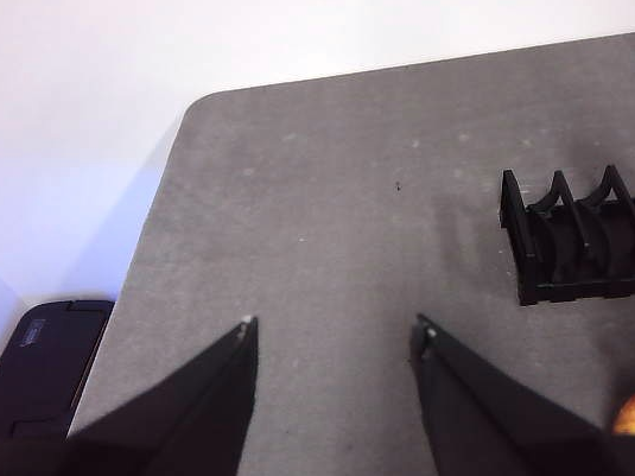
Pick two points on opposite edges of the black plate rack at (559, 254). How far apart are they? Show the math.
Physical size ≈ 12.4 cm
Opposite edges: (601, 181), (609, 296)
Apparent size = sqrt((609 - 601)^2 + (296 - 181)^2) = 115 px
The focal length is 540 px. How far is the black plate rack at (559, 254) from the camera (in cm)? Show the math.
Distance from the camera = focal length * physical size / apparent size = 540 * 12.4 / 115 = 58.2 cm
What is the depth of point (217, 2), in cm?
81.5
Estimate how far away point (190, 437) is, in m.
0.09
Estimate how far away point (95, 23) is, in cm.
83.8
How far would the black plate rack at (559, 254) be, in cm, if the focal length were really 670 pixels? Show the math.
Distance from the camera = focal length * physical size / apparent size = 670 * 12.4 / 115 = 72.2 cm
